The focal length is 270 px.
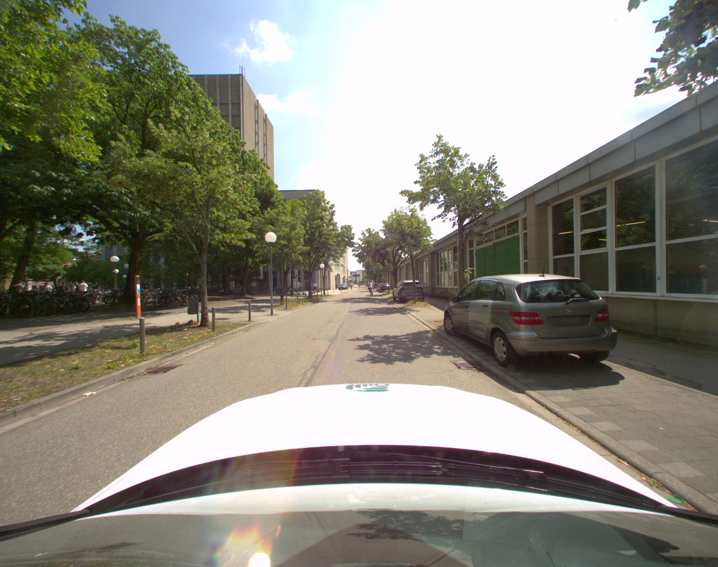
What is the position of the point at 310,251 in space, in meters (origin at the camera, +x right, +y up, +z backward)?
(-4.78, 2.72, -24.22)

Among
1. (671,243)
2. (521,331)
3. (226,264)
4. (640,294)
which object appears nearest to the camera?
(521,331)

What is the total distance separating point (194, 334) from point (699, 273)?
12.7m

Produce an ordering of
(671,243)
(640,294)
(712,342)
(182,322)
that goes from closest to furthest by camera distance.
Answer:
1. (712,342)
2. (671,243)
3. (640,294)
4. (182,322)

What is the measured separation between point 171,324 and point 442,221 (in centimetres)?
1093

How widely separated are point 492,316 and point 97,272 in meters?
74.0

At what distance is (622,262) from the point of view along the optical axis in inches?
343

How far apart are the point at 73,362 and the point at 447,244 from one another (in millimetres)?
19073

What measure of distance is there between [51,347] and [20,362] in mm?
1338

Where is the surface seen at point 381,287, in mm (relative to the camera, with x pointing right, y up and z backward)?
(2880, -880, -43281)

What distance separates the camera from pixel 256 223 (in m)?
16.5

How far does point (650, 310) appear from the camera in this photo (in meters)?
6.21

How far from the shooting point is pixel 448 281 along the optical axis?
2137 cm

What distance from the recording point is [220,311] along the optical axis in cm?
1442

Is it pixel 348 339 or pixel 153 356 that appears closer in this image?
pixel 153 356

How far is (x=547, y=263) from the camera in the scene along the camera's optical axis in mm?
9680

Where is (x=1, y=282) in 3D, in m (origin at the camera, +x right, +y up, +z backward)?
(-42.05, -0.09, -31.18)

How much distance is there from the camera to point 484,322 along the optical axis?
5.37 metres

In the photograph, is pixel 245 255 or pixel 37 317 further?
pixel 245 255

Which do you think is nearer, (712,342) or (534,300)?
(534,300)

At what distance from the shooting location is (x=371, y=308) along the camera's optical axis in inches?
641

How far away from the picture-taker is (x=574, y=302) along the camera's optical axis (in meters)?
8.44

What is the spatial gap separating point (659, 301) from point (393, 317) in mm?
7805
